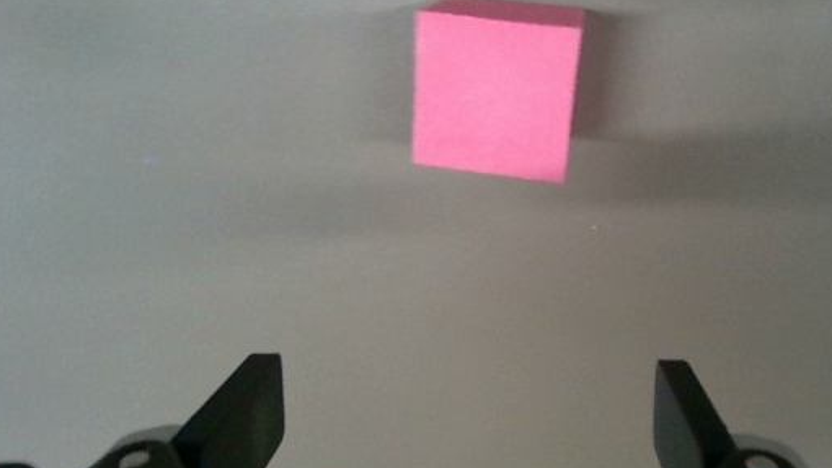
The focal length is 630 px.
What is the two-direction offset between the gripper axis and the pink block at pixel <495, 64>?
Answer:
Go 0.2 inches right and 3.5 inches up.
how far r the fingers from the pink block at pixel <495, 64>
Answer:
4.5 inches from the fingertips.
